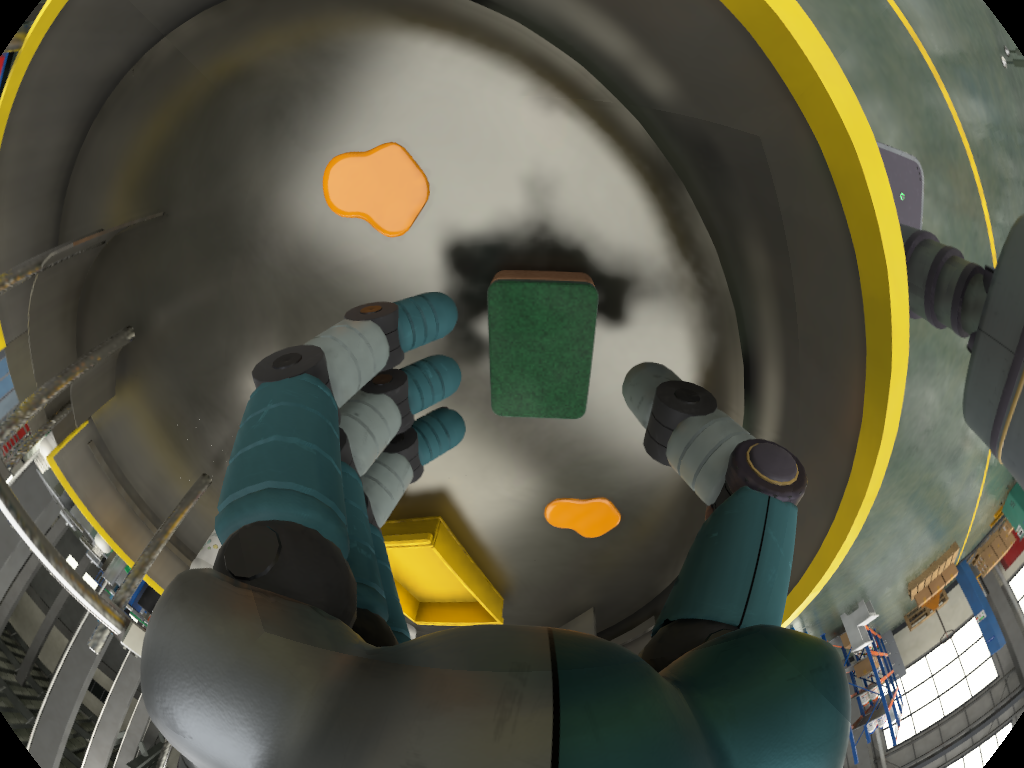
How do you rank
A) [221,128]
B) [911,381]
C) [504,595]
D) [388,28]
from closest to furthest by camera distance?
[388,28] < [221,128] < [504,595] < [911,381]

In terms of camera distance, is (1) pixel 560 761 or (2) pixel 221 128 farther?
(2) pixel 221 128

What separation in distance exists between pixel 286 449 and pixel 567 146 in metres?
0.213

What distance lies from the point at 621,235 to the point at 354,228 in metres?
0.179

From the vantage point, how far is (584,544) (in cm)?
37.3

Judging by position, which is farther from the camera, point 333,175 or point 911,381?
point 911,381

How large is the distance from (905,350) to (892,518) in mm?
3010

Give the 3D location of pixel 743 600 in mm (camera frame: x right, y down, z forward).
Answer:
(59, 55, 68)

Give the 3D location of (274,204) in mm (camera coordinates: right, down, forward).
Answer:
(-178, -134, 211)

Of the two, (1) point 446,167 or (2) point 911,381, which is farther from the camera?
(2) point 911,381

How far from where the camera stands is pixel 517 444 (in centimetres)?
30.4

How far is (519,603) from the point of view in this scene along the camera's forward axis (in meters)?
0.461

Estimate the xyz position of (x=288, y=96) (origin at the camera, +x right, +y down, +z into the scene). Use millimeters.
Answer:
(-158, -204, 168)

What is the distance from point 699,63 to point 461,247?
0.175m

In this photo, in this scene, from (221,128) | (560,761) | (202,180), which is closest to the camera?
(560,761)

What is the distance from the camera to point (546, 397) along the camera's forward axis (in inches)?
9.47

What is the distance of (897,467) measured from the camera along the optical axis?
3.920 feet

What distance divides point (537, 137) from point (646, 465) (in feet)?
0.896

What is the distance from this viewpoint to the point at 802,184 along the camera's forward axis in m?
0.091

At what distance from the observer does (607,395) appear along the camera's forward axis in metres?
0.273

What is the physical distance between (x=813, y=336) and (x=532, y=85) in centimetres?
21.1

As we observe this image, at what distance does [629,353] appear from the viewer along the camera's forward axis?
254 mm

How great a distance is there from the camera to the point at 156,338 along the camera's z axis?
0.923 feet
